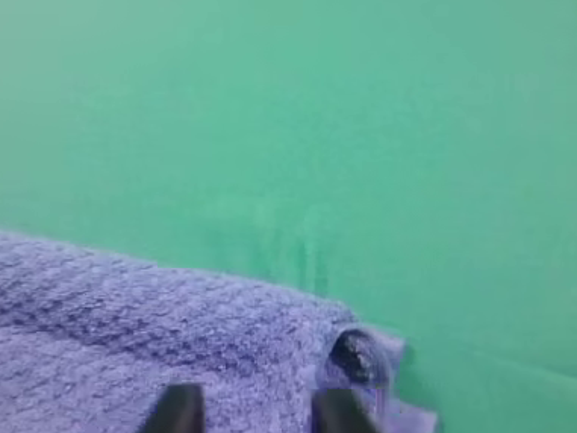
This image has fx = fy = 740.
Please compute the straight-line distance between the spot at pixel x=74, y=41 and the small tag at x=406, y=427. Around 226 mm, point to point.
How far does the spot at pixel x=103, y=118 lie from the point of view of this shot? Looks like 338 mm.
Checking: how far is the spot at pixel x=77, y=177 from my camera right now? I'd estimate 335 mm.
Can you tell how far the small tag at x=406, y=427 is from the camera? Around 308 mm.
